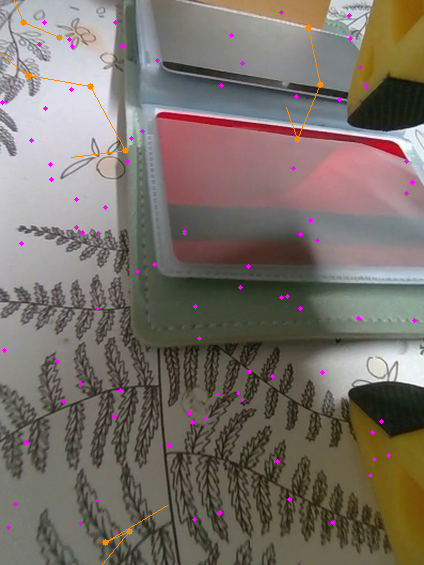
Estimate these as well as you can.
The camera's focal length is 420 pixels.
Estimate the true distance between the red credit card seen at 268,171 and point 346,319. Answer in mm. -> Roughly 48 millimetres
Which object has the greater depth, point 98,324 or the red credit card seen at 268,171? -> The red credit card seen at 268,171
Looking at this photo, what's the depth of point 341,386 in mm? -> Roughly 98 millimetres
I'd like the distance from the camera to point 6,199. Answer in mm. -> Roughly 101 millimetres
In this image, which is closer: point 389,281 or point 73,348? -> Point 73,348
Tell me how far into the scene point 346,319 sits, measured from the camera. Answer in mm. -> Roughly 104 millimetres
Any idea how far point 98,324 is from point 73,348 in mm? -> Roughly 7 millimetres
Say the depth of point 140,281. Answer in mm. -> Roughly 97 millimetres
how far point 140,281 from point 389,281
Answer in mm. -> Roughly 64 millimetres
